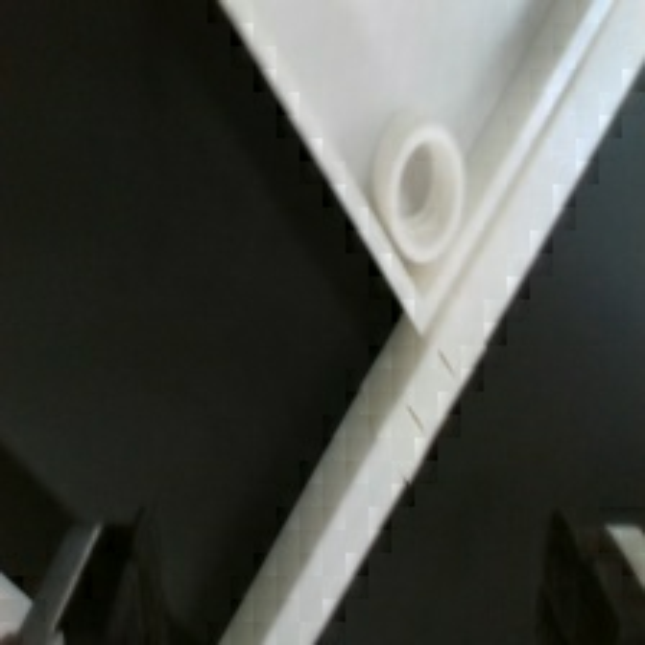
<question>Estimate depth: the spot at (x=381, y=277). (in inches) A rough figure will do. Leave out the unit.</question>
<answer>9</answer>
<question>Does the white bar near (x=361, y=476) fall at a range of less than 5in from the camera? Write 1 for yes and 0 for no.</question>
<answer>0</answer>
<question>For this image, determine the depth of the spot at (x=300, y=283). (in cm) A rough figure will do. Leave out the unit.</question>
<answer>22</answer>
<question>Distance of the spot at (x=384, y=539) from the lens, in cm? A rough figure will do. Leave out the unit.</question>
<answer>25</answer>
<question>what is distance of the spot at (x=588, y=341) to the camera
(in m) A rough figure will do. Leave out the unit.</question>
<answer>0.25</answer>
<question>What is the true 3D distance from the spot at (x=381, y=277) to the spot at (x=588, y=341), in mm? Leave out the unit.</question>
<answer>124</answer>
